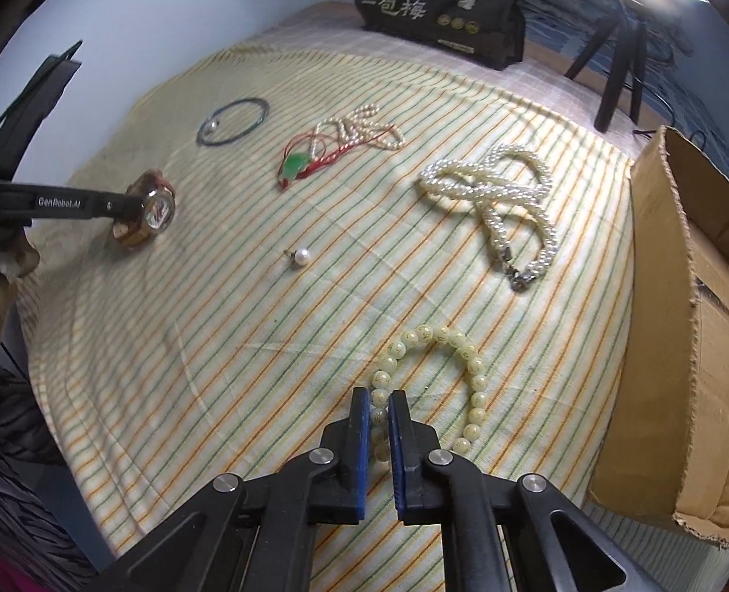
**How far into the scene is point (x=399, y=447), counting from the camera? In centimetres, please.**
approx. 8.2 cm

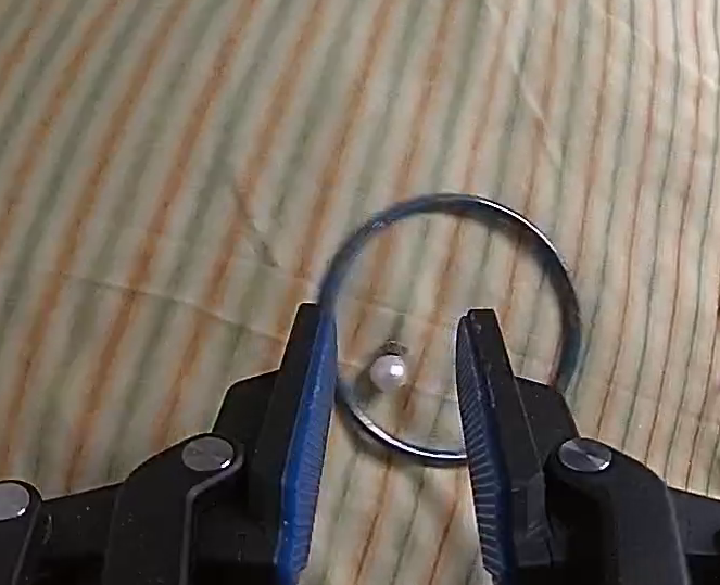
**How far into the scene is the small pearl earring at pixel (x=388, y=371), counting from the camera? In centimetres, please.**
approx. 16.7 cm

